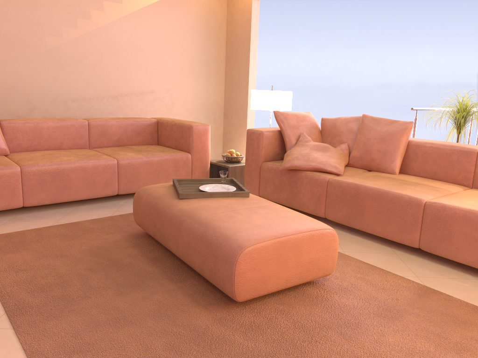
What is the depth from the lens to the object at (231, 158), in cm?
431.5
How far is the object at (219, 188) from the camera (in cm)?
268.7
